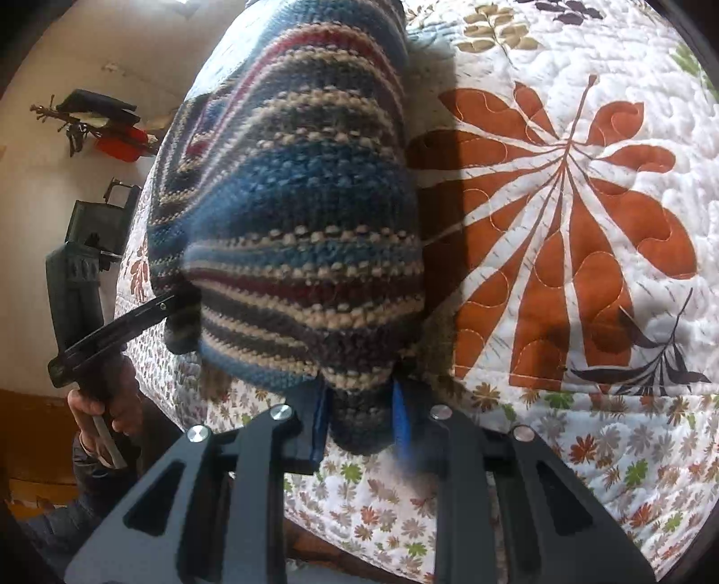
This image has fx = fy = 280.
[request] i need the depth for point column 404, row 283
Report lengths in millimetres. No need to be exact.
[reply] About 101 millimetres
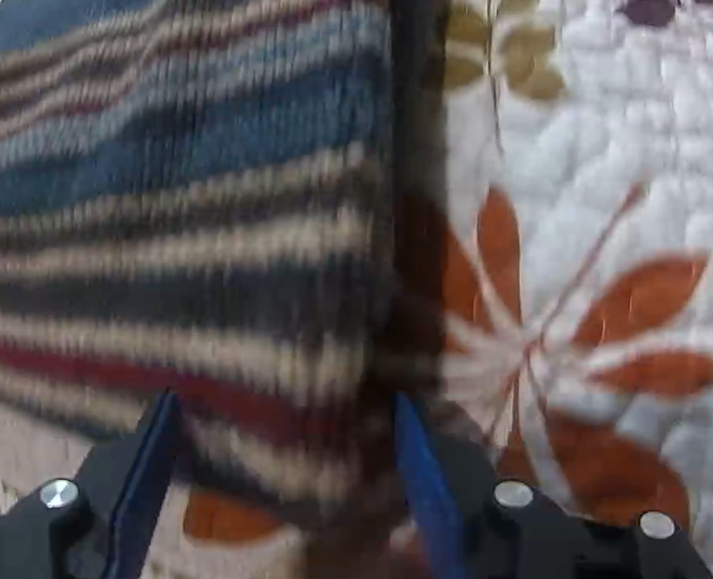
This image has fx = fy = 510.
[request] i need the depth for point column 24, row 556
Report lengths in millimetres. No need to be exact.
[reply] About 55 millimetres
